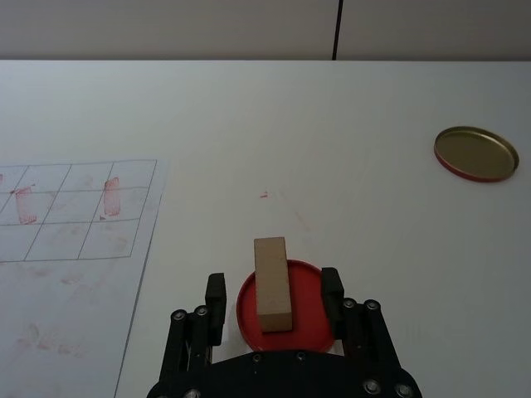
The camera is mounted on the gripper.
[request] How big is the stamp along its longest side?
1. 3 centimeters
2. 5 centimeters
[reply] 2
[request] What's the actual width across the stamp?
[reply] 2 centimeters
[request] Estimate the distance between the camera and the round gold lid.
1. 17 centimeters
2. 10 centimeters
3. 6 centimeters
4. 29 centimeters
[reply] 4
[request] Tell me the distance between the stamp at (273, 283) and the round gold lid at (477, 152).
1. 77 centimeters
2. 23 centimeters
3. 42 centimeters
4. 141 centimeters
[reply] 2
